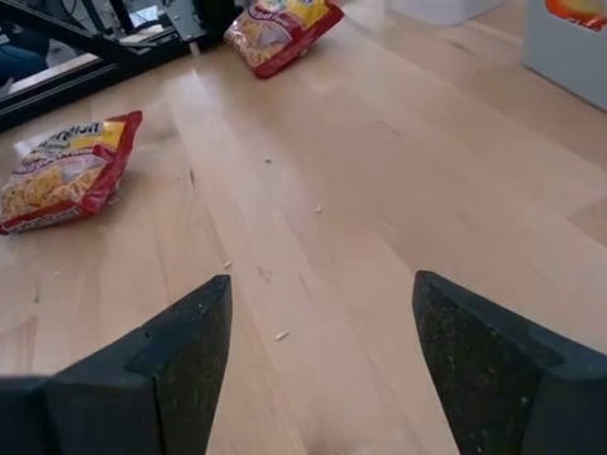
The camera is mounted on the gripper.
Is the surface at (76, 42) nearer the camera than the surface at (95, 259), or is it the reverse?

the surface at (95, 259)

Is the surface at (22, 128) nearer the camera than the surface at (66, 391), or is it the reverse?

the surface at (66, 391)

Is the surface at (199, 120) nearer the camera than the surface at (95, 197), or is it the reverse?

the surface at (95, 197)

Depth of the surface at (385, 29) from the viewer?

18.7 inches

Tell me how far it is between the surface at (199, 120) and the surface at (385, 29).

9.4 inches

